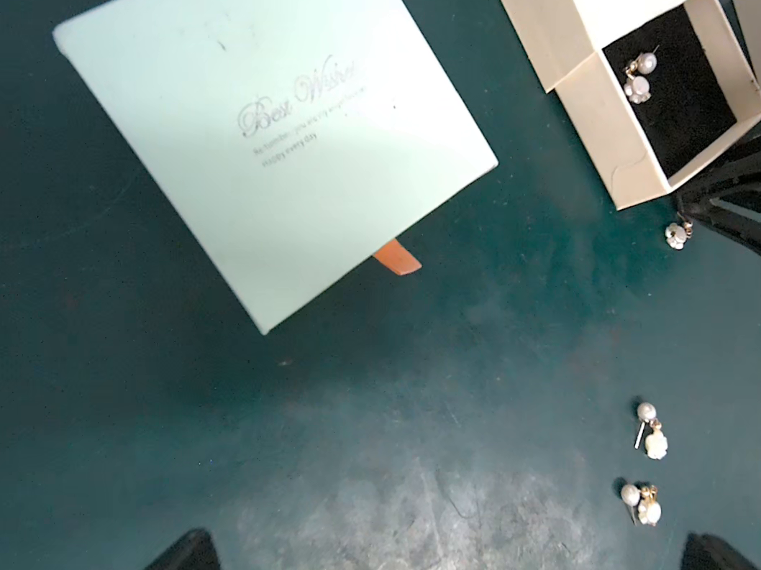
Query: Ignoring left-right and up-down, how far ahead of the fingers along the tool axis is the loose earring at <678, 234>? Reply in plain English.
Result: The loose earring at <678, 234> lies ahead of the gripper tips, along the gripper axis, by 154 mm.
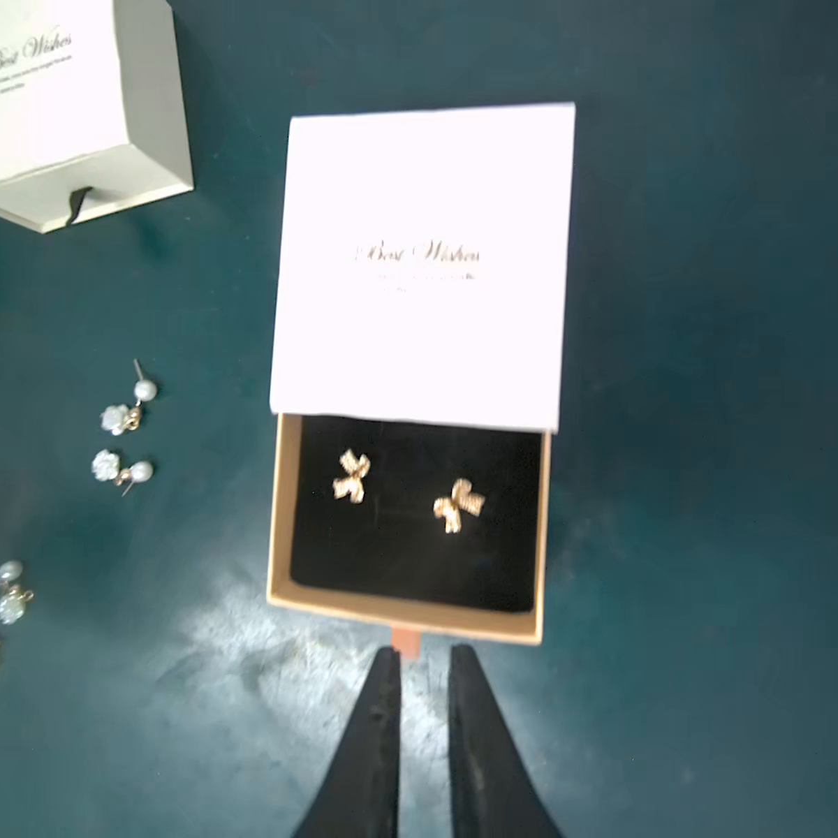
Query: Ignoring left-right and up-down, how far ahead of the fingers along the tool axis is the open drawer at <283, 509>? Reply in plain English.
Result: The open drawer at <283, 509> lies ahead of the gripper tips, along the gripper axis, by 72 mm.
